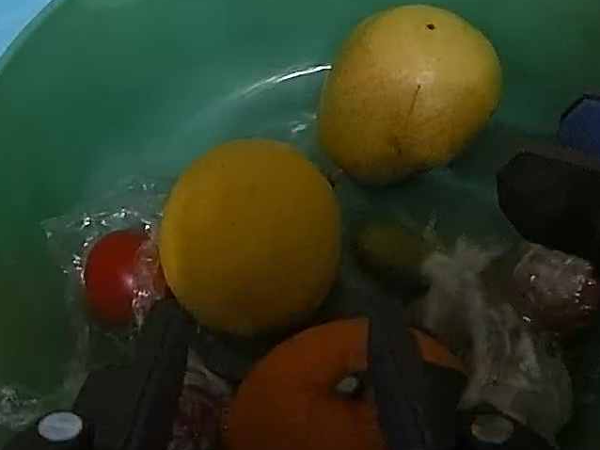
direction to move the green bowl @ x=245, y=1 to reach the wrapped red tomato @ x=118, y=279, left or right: left
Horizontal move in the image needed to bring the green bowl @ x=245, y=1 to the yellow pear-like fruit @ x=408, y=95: right.
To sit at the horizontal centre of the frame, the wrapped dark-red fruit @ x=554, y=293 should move left.
